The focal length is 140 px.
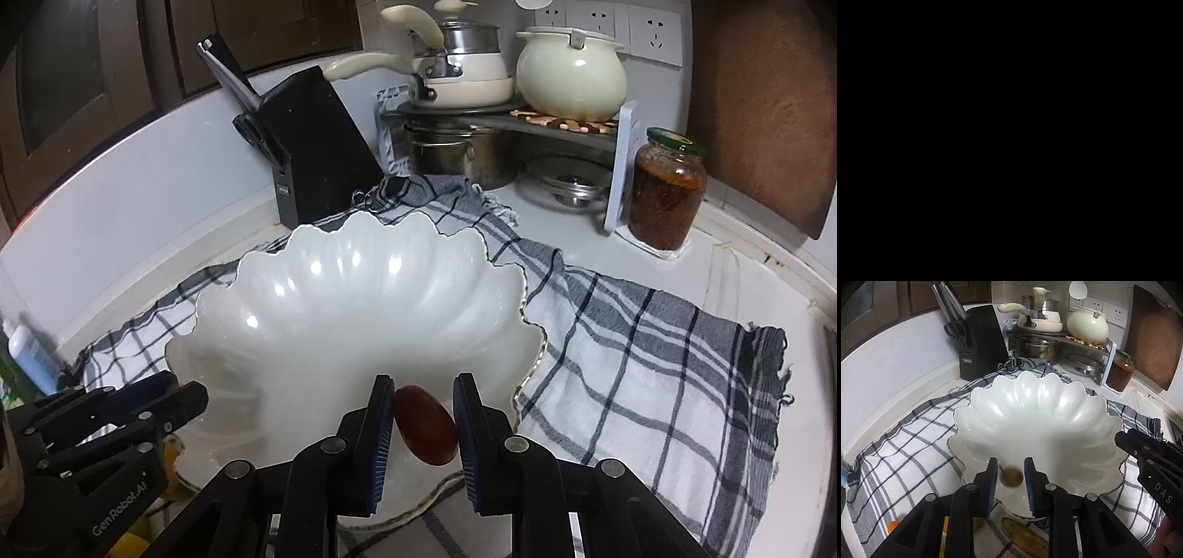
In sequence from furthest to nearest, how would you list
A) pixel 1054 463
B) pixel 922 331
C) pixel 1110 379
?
1. pixel 1110 379
2. pixel 922 331
3. pixel 1054 463

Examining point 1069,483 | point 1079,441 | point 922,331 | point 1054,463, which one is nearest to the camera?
point 1069,483

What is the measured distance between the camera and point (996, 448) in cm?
23.0

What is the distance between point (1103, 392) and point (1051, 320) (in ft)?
1.016

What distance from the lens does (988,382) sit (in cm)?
38.8

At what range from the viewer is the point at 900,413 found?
0.305 m

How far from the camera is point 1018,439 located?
9.77 inches

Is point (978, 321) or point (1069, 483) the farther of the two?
point (978, 321)

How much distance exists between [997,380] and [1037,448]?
0.517ft

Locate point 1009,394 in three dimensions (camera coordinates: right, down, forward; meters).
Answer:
(-0.005, -0.054, 0.288)

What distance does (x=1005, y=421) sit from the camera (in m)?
0.274

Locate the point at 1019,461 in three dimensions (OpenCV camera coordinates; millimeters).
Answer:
(12, 68, 214)

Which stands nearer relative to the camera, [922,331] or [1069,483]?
[1069,483]

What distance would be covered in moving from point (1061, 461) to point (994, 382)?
0.200 metres

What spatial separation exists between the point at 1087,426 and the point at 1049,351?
325 mm

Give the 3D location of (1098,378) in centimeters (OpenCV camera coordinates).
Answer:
(34.1, -16.5, 45.1)

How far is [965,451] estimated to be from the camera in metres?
0.179

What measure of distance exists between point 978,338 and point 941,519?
378mm

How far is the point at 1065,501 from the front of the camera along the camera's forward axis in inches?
2.29

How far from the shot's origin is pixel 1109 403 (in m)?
0.317

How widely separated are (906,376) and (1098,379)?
0.661m

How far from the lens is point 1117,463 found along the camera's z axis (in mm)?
151

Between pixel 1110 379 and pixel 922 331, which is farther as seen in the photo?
pixel 1110 379
